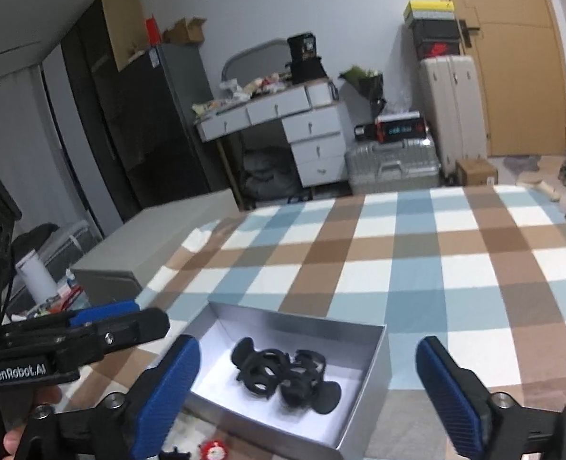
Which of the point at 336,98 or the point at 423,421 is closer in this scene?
the point at 423,421

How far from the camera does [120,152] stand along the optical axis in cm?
229.8

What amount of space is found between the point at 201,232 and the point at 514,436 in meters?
0.63

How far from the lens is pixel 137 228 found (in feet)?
2.46

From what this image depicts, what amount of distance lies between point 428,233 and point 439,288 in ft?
0.40

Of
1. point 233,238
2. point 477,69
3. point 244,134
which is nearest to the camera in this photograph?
point 233,238

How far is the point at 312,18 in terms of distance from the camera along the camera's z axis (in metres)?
1.68

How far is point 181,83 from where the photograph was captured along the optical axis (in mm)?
1870

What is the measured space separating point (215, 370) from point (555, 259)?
16.35 inches

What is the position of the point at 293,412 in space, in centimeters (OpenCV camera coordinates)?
(0.6, 14.9, 20.8)

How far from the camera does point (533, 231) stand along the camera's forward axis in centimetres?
29.4

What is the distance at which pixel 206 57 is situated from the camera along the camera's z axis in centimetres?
206.5

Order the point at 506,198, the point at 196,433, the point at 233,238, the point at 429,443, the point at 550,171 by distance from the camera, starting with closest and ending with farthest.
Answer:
the point at 429,443, the point at 196,433, the point at 506,198, the point at 233,238, the point at 550,171

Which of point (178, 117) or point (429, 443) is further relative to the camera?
point (178, 117)

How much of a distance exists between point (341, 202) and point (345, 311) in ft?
1.00

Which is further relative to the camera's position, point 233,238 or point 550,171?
point 550,171

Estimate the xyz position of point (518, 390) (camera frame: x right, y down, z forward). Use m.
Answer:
(0.179, 0.120, 0.144)

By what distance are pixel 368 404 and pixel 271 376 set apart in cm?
9.3

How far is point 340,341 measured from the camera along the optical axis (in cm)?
21.5

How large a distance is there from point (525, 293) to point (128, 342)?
0.34m

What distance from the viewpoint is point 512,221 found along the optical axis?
33.2cm

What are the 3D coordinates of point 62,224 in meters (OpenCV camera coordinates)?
(-2.514, -0.132, 2.631)

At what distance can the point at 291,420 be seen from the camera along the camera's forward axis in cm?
20.1
